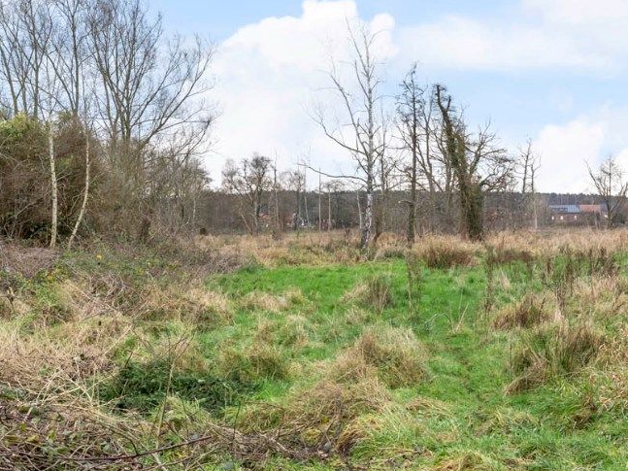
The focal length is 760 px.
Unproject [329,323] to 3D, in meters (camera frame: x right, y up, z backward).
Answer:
(0.25, -1.11, -9.72)

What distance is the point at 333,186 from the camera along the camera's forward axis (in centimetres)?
2304

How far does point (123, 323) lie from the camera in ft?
30.5

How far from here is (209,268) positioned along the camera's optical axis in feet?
52.3

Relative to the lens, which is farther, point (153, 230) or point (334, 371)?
point (153, 230)

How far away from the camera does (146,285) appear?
1198 cm

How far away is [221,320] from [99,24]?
1439 cm

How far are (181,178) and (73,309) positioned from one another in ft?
44.9

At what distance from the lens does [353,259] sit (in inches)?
767

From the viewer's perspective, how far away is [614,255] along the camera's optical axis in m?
12.3

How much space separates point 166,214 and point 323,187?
196 inches

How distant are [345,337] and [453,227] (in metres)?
16.7

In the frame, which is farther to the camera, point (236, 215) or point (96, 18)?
point (236, 215)

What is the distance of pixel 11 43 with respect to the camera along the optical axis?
76.8 ft

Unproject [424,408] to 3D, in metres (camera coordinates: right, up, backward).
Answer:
(0.90, -1.39, -6.08)

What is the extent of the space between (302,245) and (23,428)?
19.2m

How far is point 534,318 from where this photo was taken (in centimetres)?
810

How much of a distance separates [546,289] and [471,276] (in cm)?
359

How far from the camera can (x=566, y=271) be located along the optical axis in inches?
381

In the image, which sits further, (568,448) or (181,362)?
(181,362)

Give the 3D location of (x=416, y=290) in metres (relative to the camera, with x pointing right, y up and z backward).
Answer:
(1.60, -0.85, -11.57)

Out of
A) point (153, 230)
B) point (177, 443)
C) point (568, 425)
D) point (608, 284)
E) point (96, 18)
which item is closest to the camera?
point (177, 443)

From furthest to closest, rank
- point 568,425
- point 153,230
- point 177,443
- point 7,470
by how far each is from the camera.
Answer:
point 153,230, point 568,425, point 177,443, point 7,470
